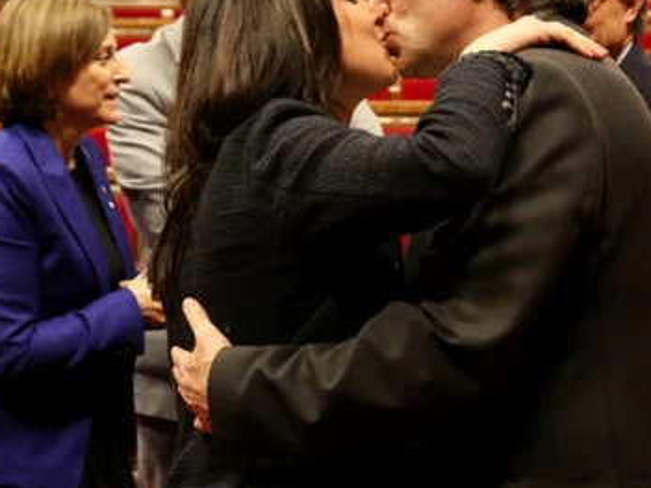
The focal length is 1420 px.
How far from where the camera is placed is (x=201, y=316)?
3.88 ft

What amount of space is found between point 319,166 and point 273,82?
16 cm

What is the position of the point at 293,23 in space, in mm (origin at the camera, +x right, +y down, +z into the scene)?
(-28, -193, 1235)

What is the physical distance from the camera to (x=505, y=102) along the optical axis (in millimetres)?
1026

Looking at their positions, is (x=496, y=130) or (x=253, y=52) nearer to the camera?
(x=496, y=130)

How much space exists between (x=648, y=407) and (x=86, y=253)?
103cm

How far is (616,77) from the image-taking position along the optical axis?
109cm

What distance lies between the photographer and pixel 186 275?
1.23 metres

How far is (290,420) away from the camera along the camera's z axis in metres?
1.06

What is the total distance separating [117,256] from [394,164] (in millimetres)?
1060

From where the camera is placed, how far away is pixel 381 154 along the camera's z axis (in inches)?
41.0

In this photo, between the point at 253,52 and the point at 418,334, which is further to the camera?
the point at 253,52

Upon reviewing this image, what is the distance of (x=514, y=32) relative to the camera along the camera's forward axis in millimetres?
1084

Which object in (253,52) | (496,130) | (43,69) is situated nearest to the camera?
(496,130)

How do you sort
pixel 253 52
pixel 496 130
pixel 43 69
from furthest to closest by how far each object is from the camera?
pixel 43 69 > pixel 253 52 > pixel 496 130

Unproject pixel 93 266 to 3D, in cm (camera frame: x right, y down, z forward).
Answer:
(-32, 3, 194)

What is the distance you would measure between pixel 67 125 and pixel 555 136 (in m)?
1.11

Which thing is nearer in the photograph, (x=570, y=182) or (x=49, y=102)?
(x=570, y=182)

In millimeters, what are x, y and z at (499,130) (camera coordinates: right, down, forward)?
(125, -81, 1015)

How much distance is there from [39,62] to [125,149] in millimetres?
233

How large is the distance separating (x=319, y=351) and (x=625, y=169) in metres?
0.27

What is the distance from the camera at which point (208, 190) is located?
120 centimetres

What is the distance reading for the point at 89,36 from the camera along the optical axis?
1.97 meters
